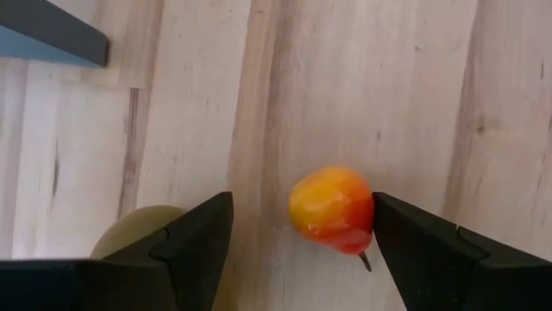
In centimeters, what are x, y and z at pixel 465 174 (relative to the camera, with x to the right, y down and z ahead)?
(7.5, 0.6, 11.1)

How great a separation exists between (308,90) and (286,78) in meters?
0.011

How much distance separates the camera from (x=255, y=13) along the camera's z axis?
12.1cm

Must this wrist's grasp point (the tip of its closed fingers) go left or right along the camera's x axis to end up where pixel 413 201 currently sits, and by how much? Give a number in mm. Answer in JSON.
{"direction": "right", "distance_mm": 46}

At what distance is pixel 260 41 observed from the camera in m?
0.121

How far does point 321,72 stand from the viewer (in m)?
0.118

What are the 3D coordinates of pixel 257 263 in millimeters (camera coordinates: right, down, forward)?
(-9, 47, 125)

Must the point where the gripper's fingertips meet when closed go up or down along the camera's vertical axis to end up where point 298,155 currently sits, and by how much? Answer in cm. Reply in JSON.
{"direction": "up", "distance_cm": 2.0}

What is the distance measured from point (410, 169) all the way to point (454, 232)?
4.7 cm

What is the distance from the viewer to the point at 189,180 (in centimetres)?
12.7

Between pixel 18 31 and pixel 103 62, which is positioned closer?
pixel 18 31

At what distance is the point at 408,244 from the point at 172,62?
11.9 centimetres

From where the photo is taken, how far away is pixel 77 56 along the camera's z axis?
0.117m

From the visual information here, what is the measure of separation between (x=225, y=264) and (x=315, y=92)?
0.086 metres

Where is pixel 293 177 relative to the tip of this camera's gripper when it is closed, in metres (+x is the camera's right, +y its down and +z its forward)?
(-0.003, -0.011, 0.011)

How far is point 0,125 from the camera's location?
0.141 m

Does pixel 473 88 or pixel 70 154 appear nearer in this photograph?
pixel 473 88

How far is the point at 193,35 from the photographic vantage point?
0.125m

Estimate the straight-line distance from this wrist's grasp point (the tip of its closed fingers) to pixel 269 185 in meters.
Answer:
0.020

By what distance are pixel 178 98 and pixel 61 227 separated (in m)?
0.088

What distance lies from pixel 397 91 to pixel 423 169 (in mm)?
34

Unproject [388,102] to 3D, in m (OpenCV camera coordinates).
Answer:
(0.045, -0.023, 0.114)

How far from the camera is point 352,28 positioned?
115mm

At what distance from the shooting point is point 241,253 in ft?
0.412

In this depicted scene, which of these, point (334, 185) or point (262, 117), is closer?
point (334, 185)
